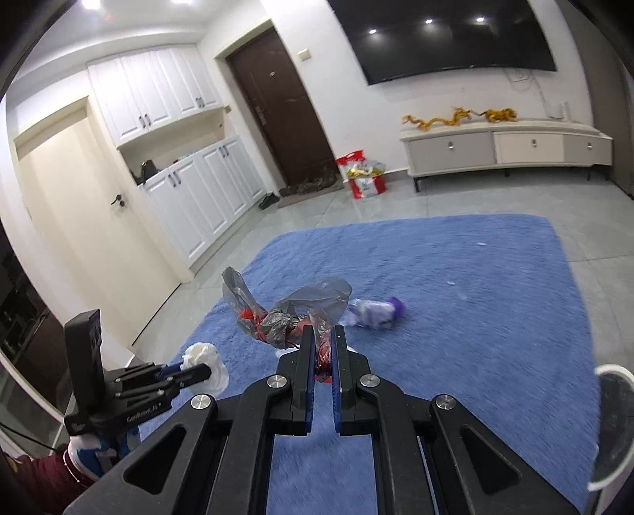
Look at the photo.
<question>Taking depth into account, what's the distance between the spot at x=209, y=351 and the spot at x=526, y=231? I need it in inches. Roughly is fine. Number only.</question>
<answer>18</answer>
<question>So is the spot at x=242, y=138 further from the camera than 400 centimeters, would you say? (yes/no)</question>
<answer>no</answer>
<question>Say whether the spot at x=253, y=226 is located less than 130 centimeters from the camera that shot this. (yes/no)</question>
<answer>no</answer>
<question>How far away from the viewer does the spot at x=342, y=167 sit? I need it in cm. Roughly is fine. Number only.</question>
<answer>182</answer>
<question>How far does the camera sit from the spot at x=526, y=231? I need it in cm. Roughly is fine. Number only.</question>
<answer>27</answer>
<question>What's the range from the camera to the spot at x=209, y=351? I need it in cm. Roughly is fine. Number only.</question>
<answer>23</answer>
